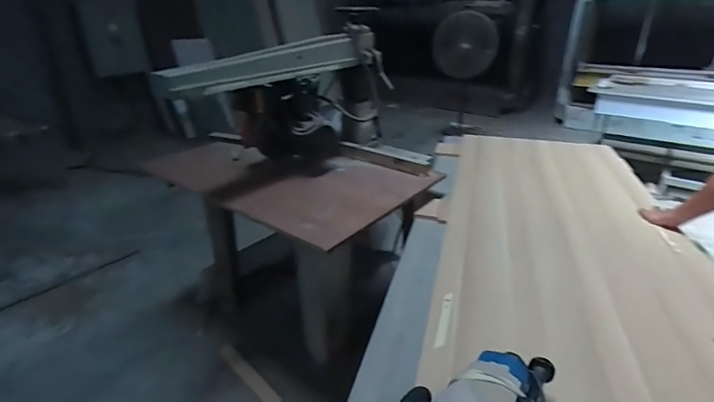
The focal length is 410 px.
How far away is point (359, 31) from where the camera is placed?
77.00 inches

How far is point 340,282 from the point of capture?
179.3 centimetres

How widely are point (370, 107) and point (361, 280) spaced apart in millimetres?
998

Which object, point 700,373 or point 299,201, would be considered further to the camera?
point 299,201

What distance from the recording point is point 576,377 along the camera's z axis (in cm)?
86.3

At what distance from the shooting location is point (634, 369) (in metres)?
0.873

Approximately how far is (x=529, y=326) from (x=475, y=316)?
0.419 ft

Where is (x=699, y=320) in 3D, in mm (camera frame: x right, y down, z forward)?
(851, 296, 1019)

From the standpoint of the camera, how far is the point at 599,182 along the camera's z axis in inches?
73.95

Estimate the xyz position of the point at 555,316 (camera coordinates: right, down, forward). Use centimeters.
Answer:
(49.9, 29.1, 103.3)

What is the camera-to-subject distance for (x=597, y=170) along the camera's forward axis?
2.008 meters

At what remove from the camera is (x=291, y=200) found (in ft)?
5.038

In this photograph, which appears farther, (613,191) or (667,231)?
(613,191)

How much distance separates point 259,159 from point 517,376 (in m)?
1.544

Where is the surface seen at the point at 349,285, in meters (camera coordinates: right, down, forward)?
(-0.036, 0.378, 1.839)

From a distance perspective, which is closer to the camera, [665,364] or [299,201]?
[665,364]

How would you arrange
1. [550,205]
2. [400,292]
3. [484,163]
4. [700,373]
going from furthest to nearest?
[484,163], [550,205], [400,292], [700,373]

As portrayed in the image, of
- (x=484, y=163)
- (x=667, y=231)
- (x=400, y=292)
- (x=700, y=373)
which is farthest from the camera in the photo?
(x=484, y=163)

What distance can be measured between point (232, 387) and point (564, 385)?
5.111 ft

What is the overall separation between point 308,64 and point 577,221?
4.153 feet

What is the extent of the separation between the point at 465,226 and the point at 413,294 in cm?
39.1

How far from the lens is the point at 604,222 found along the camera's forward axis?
1.542 m

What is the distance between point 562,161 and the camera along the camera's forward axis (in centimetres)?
220.1
